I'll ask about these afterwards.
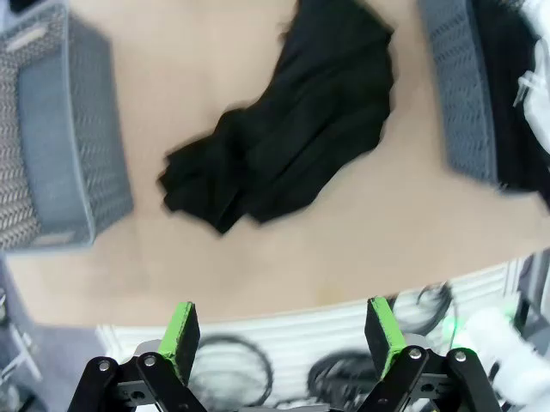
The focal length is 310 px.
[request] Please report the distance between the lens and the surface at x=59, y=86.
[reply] Roughly 14.6 inches.
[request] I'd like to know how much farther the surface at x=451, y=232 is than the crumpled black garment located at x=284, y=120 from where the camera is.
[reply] Roughly 3.3 inches.
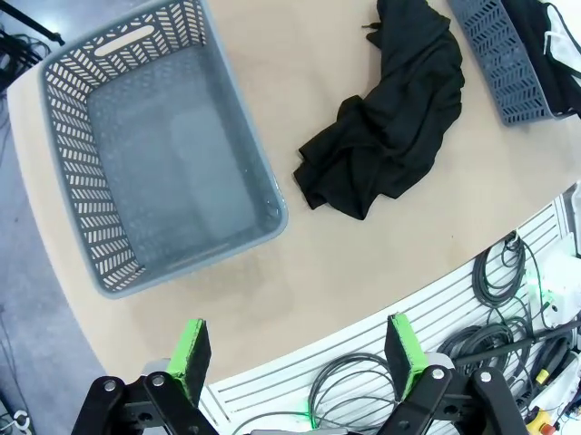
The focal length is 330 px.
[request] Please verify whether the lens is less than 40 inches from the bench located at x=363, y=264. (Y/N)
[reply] Y.
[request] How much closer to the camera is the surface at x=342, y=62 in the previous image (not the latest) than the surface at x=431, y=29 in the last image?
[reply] 3.4 inches.
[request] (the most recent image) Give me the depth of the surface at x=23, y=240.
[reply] Roughly 46.3 inches.
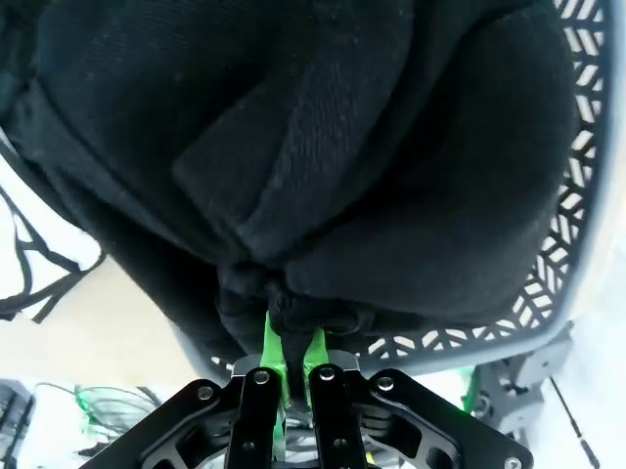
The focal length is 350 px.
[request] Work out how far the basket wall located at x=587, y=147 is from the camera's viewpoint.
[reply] Roughly 5.4 inches.
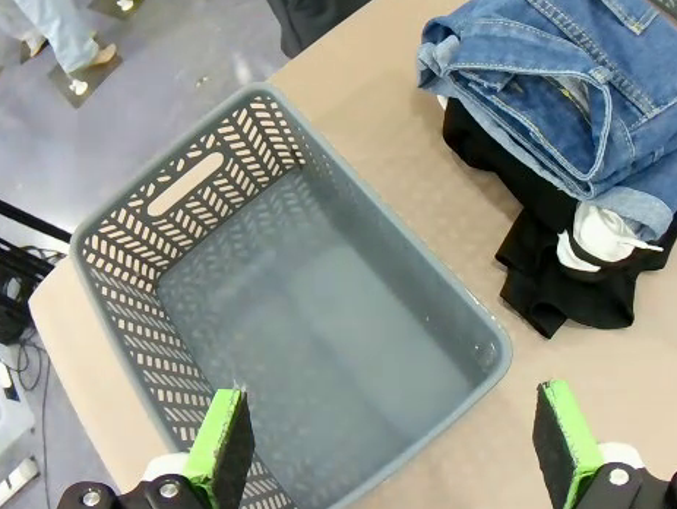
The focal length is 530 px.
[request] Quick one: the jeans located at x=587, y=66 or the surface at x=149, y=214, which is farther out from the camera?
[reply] The surface at x=149, y=214.
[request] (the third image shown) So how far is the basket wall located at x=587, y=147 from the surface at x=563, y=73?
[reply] Roughly 2.9 inches.
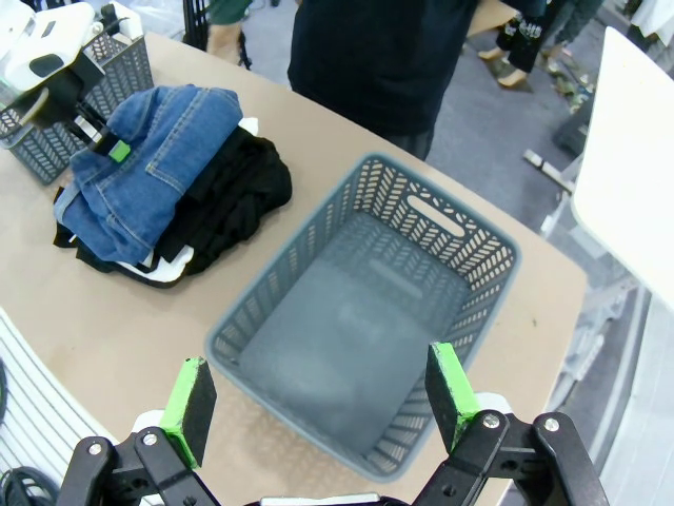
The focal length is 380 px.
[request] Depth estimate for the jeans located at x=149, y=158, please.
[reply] Roughly 15.4 inches.
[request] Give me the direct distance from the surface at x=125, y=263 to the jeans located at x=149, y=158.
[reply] Roughly 4.9 inches.
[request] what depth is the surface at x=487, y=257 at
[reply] Roughly 18.1 inches.
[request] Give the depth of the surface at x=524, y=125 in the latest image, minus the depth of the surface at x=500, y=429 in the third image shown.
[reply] 14.7 inches.
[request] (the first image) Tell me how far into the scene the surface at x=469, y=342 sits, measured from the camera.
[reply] Roughly 21.9 inches.
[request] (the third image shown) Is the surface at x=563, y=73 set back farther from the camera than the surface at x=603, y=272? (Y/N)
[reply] N.
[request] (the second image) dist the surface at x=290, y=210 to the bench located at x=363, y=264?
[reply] Roughly 5.2 inches.
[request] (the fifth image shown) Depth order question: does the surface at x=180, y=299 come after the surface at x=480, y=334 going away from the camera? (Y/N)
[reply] Y.
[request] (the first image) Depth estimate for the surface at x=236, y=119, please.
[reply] Roughly 13.3 inches.
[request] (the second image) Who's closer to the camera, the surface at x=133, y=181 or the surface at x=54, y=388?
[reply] The surface at x=133, y=181.
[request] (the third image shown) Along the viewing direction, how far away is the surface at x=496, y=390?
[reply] Roughly 65.1 inches.
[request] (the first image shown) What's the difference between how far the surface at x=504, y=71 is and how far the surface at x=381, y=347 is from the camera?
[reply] Roughly 4.4 inches.
